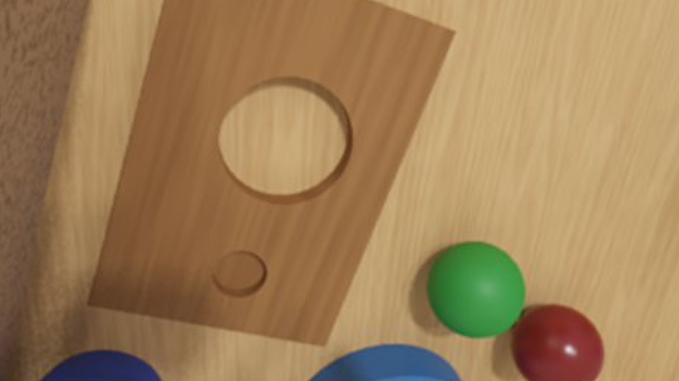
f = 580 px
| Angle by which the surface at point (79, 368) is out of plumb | 15 degrees |
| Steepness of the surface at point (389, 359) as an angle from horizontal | 90 degrees |
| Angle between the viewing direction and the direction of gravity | 26 degrees |
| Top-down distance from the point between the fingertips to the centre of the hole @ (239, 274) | 2.4 inches |
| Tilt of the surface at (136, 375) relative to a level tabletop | 76 degrees |
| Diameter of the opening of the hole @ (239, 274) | 0.9 inches |
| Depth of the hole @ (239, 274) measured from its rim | 0.3 inches |
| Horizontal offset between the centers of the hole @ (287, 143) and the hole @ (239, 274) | 2.4 inches |
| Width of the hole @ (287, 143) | 2.1 inches |
